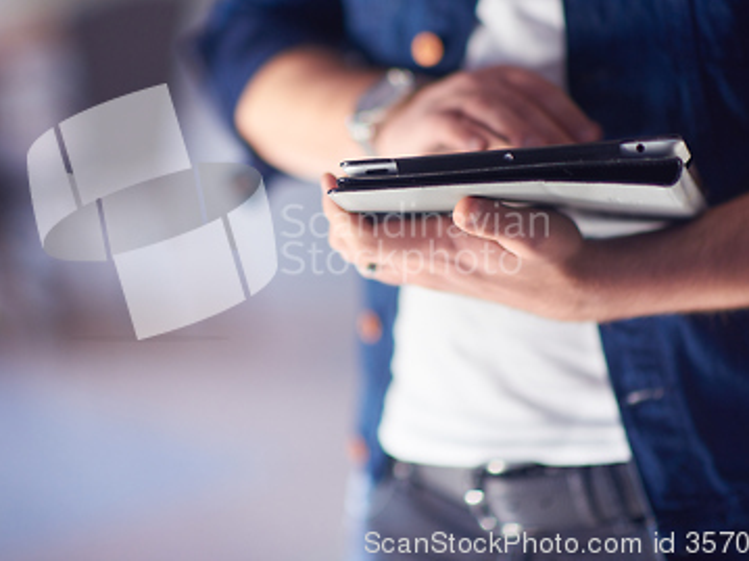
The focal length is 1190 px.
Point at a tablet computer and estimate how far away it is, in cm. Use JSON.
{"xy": [535, 182], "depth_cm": 78.1}
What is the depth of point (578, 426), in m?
1.05
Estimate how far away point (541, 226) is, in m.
0.84
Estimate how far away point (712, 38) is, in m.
0.98
